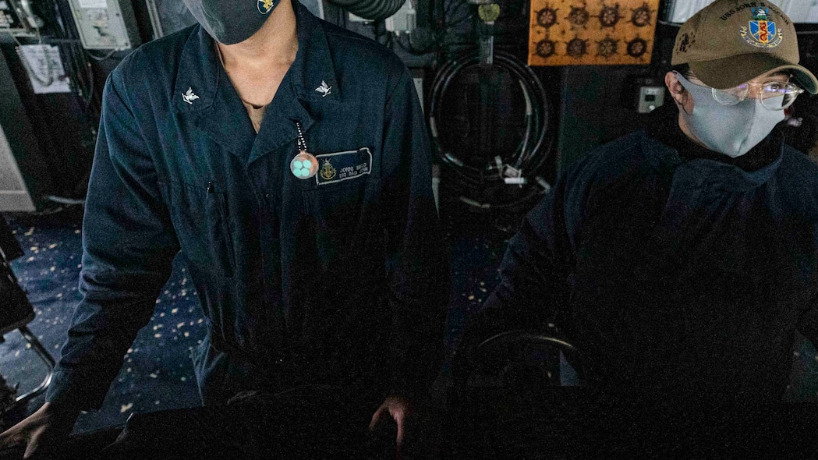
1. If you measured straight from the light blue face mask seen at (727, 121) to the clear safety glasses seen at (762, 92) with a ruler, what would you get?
approximately 2.3 inches
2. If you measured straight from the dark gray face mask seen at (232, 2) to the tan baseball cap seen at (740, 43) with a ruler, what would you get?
approximately 27.0 inches
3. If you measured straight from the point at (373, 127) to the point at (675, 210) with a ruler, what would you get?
approximately 17.3 inches
